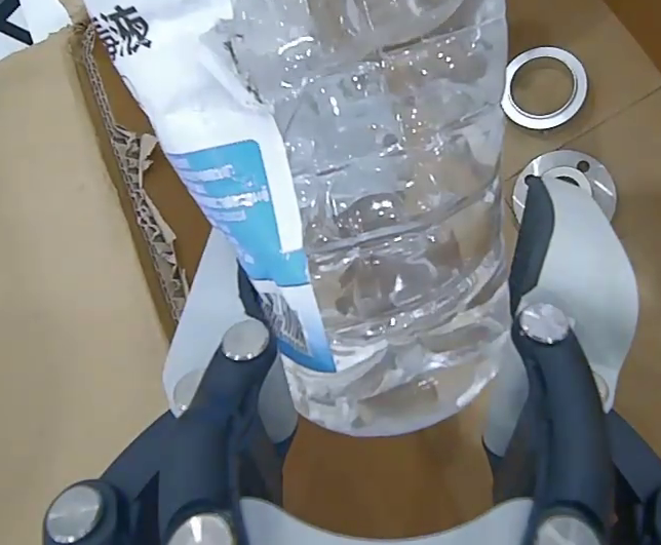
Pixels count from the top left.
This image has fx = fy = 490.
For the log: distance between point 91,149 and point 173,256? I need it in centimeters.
approximately 5.3 cm
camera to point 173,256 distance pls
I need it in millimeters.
approximately 202 mm
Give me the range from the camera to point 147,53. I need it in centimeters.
approximately 7.3 cm
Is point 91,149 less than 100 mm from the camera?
no
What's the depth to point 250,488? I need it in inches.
approximately 3.1 in
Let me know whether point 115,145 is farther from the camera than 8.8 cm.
yes
